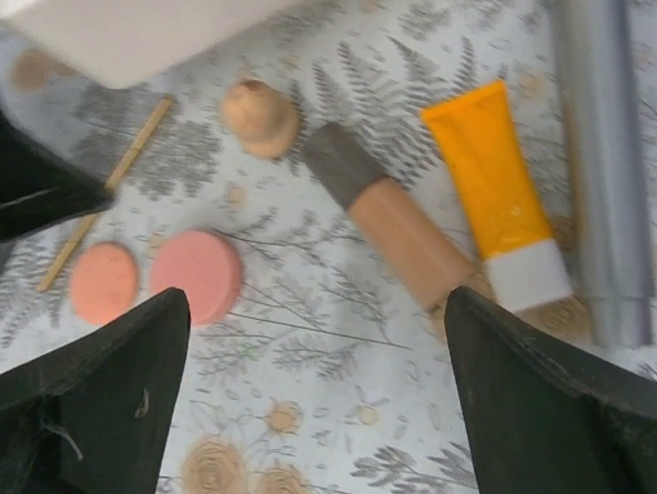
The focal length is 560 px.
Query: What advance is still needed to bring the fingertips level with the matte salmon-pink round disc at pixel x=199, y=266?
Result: 109 mm or so.
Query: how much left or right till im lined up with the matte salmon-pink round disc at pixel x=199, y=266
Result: 69 mm to the left to line up with the matte salmon-pink round disc at pixel x=199, y=266.
